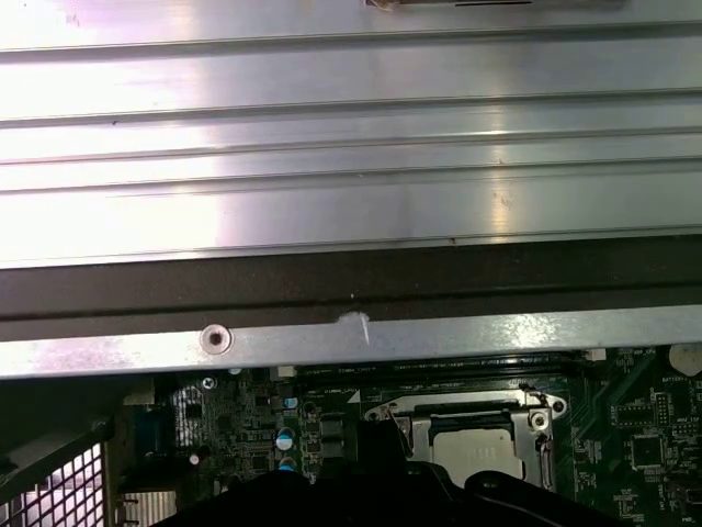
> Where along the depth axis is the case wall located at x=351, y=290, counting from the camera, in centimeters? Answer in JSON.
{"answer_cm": 7.1}
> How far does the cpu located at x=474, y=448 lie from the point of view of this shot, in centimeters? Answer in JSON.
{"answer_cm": 21.0}
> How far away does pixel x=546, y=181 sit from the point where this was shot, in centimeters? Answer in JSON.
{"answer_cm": 25.1}
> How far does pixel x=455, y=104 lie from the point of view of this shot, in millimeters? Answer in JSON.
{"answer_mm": 248}
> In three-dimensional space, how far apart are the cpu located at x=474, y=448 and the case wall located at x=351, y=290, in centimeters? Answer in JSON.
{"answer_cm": 17.3}
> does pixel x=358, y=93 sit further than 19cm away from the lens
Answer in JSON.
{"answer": true}
